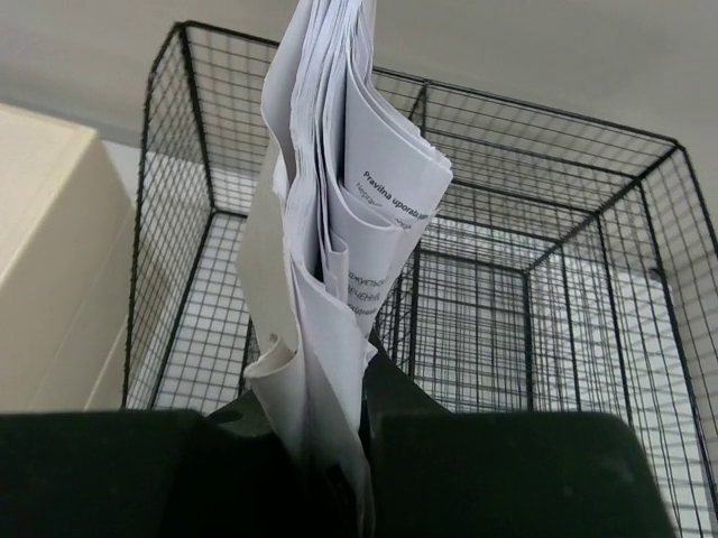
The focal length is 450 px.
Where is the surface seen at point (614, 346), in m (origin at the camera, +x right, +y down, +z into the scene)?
(0.314, 0.093, 0.545)

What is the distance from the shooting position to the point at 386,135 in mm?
84

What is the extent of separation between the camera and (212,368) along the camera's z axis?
0.446m

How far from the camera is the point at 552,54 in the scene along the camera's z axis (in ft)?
1.210

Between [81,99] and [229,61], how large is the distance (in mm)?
234

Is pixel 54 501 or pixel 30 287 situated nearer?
pixel 54 501

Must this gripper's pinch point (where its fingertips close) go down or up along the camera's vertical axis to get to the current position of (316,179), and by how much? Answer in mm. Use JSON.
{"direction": "up", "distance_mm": 37}

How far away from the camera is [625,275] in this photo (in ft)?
1.984

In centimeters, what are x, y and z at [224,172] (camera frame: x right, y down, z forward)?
(-15.8, -11.7, 51.5)

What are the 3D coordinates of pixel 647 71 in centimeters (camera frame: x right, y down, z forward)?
(24.0, -16.8, 36.7)

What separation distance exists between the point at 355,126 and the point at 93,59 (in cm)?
50.3

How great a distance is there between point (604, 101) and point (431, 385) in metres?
0.325

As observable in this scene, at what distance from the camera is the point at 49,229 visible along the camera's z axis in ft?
0.781

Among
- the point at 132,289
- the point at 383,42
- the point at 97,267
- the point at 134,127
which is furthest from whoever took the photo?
the point at 134,127

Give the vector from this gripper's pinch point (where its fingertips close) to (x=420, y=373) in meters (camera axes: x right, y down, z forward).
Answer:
(0.070, 0.092, 0.337)

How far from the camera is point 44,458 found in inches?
1.24

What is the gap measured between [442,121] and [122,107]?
36.4cm

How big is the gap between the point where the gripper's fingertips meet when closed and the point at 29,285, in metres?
0.190

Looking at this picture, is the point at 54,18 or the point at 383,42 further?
the point at 54,18

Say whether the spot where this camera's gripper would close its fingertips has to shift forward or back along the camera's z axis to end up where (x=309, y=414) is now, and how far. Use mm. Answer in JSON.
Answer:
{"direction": "back", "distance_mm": 76}

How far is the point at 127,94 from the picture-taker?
1.611ft

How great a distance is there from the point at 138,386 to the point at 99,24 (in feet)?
1.139

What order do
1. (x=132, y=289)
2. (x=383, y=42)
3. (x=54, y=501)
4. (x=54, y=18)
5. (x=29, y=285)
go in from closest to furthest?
(x=54, y=501) < (x=29, y=285) < (x=132, y=289) < (x=383, y=42) < (x=54, y=18)

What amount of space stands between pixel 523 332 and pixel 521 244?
113mm

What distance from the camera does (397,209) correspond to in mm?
90

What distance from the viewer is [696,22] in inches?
12.92

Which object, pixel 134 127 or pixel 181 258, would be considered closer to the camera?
pixel 181 258
